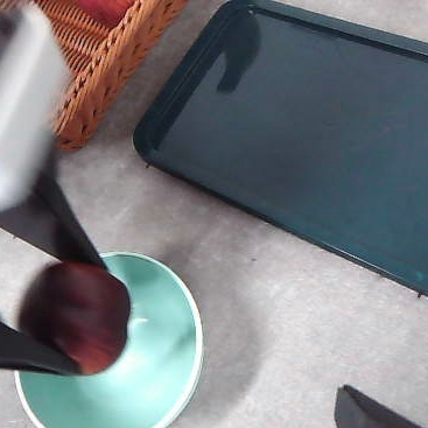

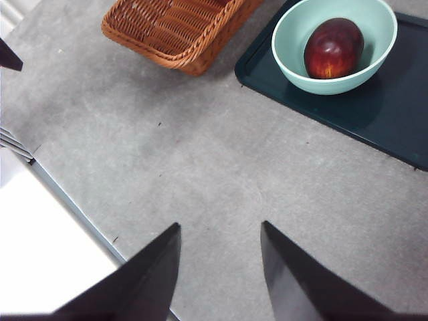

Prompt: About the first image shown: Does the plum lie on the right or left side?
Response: left

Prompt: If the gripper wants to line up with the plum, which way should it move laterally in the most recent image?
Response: right

